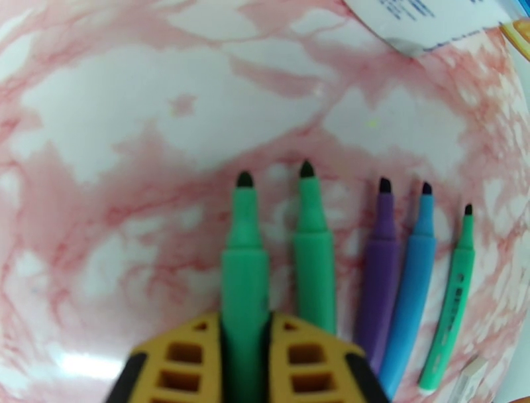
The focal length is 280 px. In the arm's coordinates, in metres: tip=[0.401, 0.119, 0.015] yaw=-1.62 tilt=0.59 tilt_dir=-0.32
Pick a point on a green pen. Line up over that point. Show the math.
Green pen: pixel (244, 258)
Where the gripper would land: (256, 328)
Gap right in the image ≈ -0.006 m
Gap up in the image ≈ 0.029 m
Image right, in the arm's axes = (cos(yaw), sin(yaw)) = (cos(-1.62), sin(-1.62)) = (-0.049, -0.999)
Image up, in the arm's axes = (-sin(yaw), cos(yaw)) = (0.999, -0.049)
Move = gap right · image right + gap up · image up = -0.006 · (-0.049, -0.999) + 0.029 · (0.999, -0.049) = (0.029, 0.005) m
New position = tip + move = (0.401, 0.119) + (0.029, 0.005) = (0.430, 0.124) m
Length of the move = √(0.029² + 0.005²) = 0.029 m
Lined up to begin with (within 0.02 m)? 0.029 ≥ 0.02, so no
